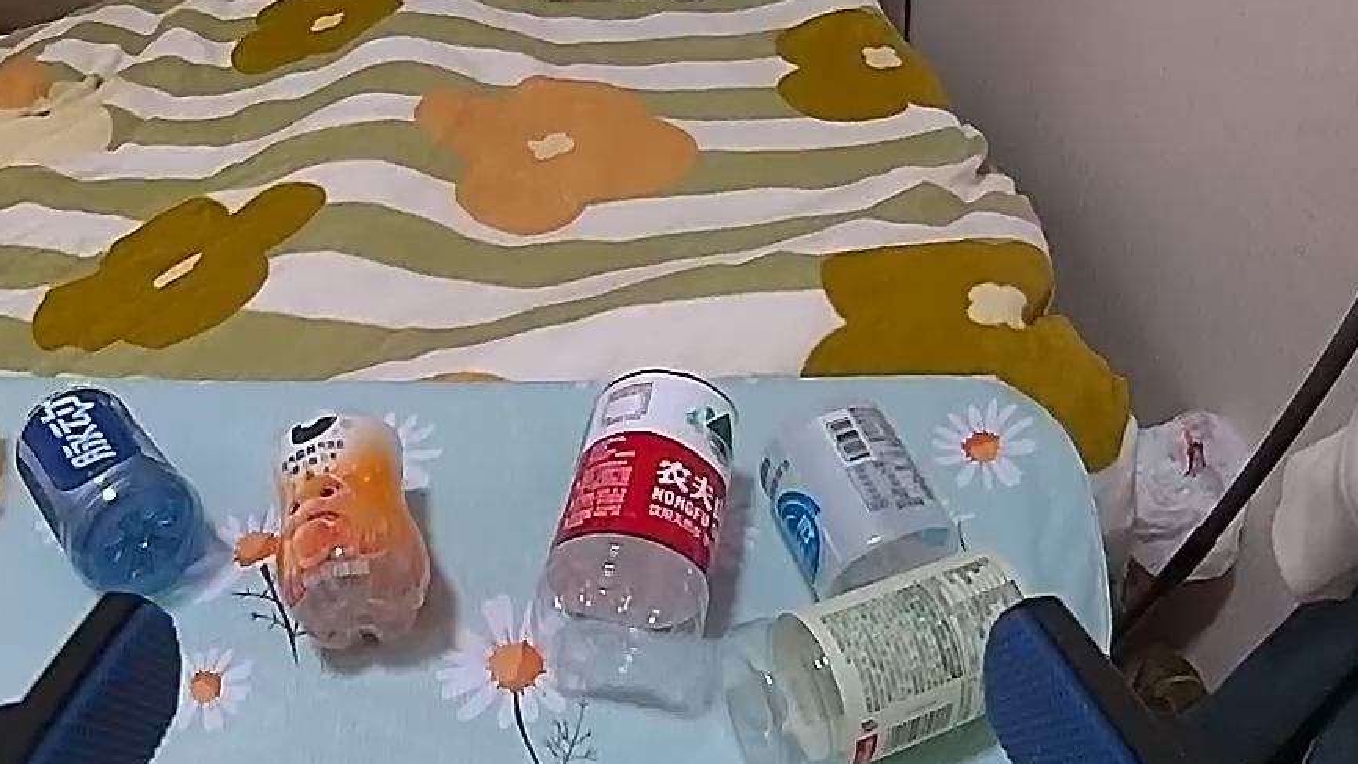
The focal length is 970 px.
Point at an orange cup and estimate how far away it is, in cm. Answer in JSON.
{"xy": [345, 529], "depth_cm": 34.7}
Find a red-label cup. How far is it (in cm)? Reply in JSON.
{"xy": [637, 545], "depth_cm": 34.1}
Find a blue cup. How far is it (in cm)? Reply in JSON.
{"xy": [110, 490], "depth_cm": 36.1}
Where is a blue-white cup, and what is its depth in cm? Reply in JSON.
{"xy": [858, 498], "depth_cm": 35.3}
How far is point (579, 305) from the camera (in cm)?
72.9
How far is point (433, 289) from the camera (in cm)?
81.2
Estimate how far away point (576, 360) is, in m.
0.66
